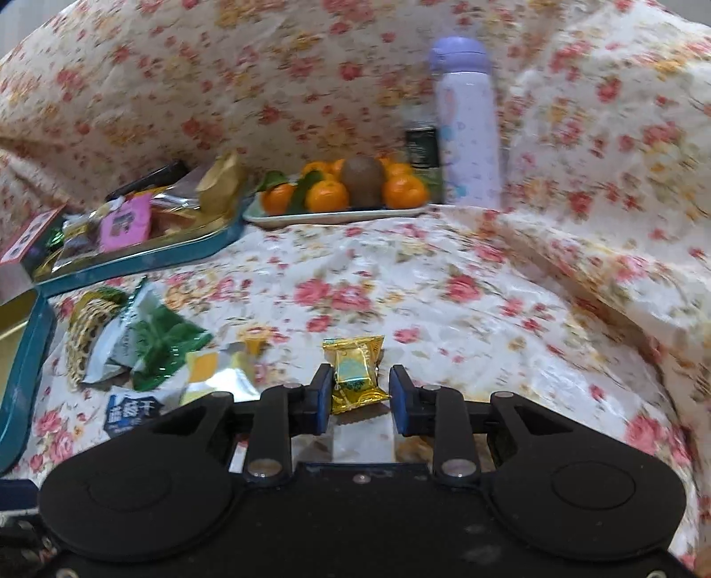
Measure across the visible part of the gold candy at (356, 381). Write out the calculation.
Real size ≈ 3.2 cm
Edges: (352, 338), (359, 407)
Size in pixels = √((359 − 352)² + (407 − 338)²) = 69 px
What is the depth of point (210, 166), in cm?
37.9
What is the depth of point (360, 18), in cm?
27.3
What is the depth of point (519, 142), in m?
0.30
